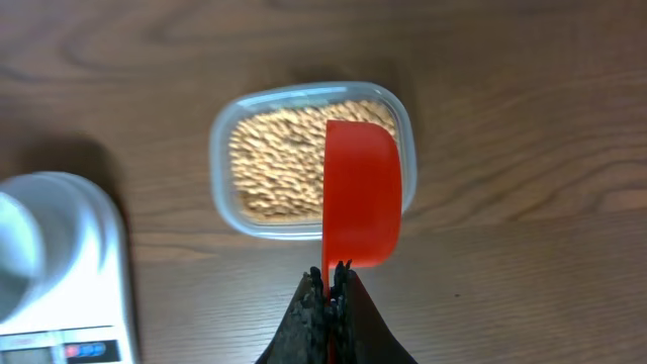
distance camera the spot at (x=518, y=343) Close to 30.3 cm.
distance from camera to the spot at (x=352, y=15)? 33.3 cm.
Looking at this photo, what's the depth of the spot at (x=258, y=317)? 33.2 cm from the camera.
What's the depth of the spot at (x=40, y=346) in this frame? 33.7 cm, roughly.
